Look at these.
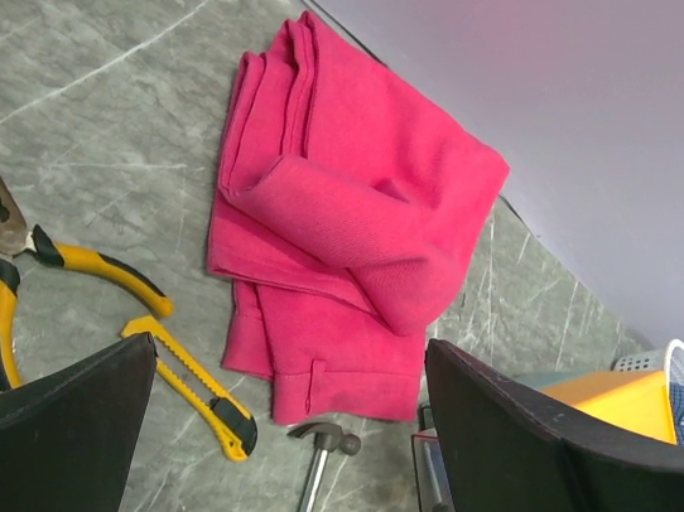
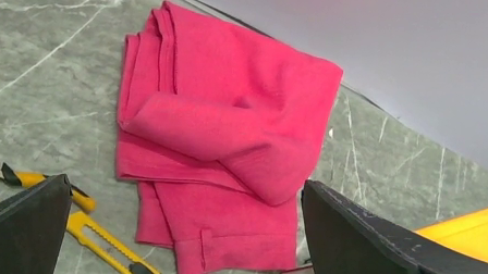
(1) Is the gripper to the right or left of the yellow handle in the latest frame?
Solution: right
